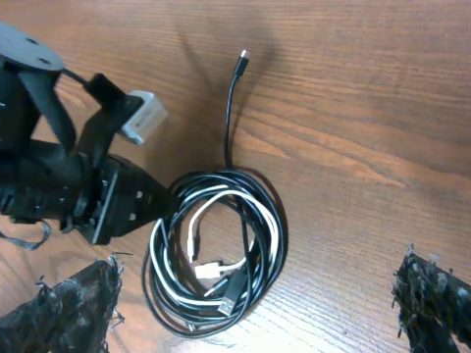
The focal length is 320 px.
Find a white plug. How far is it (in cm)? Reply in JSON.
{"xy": [138, 127], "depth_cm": 27.3}
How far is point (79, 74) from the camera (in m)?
0.514
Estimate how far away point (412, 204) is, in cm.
26.2
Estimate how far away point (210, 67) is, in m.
0.397
